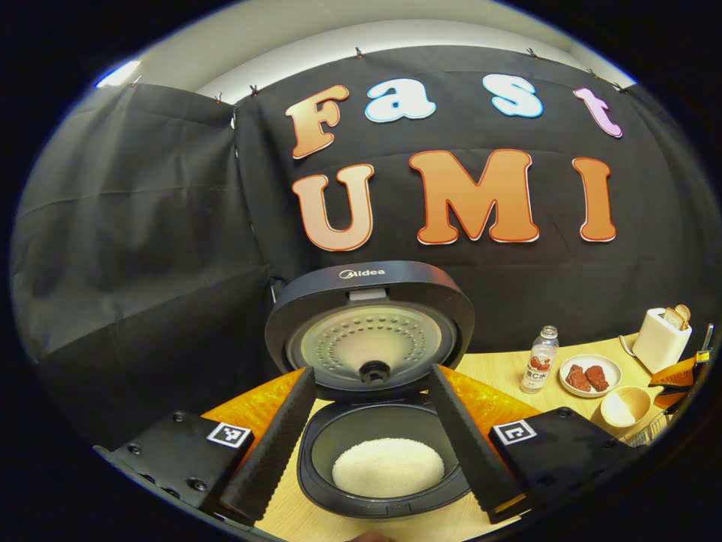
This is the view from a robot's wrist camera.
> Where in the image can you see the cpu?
I'd need a view that shows the cpu, and this one doesn't.
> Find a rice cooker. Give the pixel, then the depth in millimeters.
(366, 444), 313 millimetres
